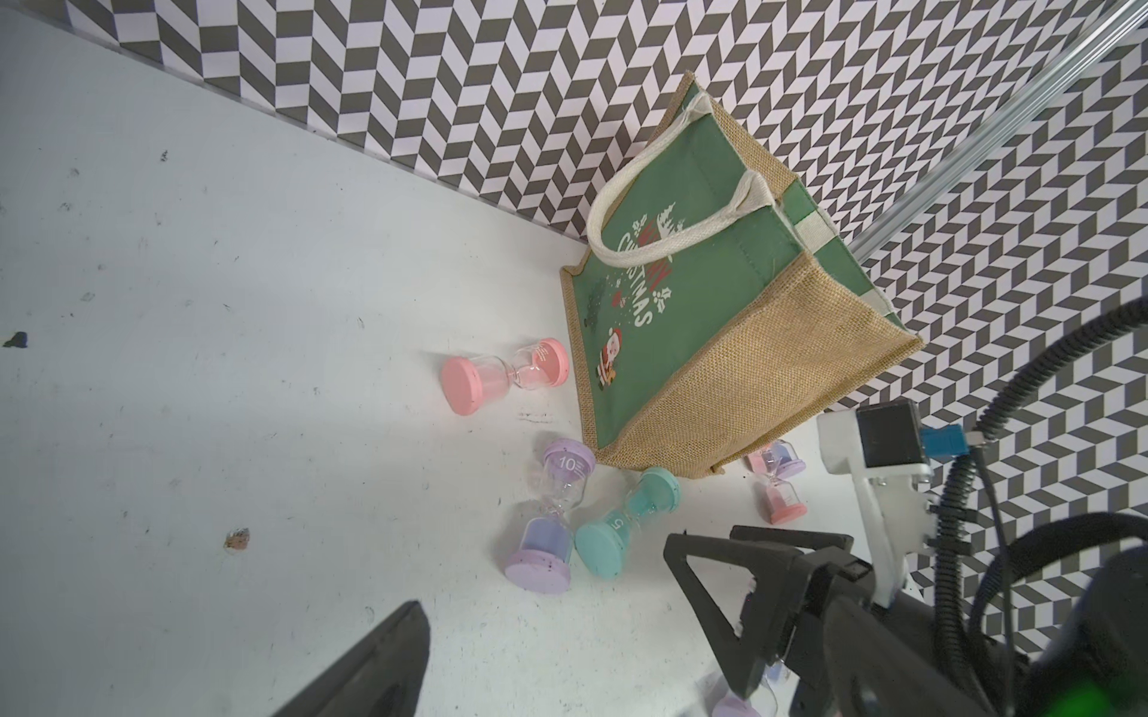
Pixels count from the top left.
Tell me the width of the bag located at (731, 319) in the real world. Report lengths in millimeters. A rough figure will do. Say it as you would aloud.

three hundred sixteen millimetres

